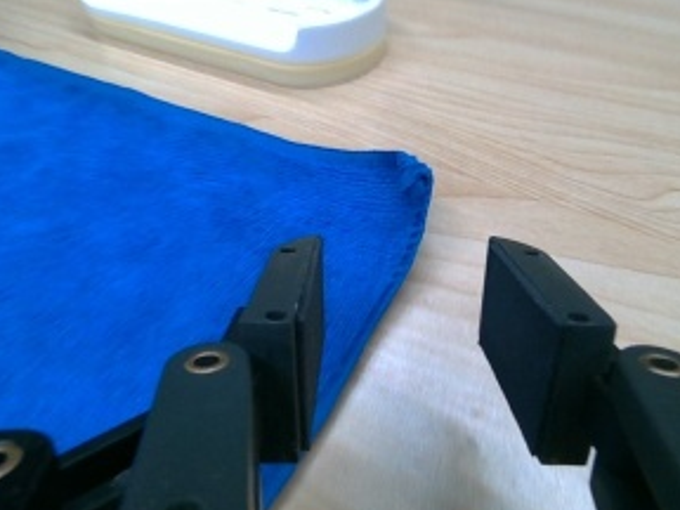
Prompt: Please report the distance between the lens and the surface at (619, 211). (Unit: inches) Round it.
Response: Close to 6 inches.

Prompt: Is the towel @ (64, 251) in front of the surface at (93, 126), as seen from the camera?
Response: Yep.

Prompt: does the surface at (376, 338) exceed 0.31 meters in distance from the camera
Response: Nope.

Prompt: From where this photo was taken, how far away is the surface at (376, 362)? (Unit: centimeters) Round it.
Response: It's roughly 13 centimeters from the lens.

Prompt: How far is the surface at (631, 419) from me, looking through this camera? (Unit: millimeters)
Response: About 59 millimeters from the camera.

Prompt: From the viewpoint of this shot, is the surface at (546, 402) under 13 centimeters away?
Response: Yep.

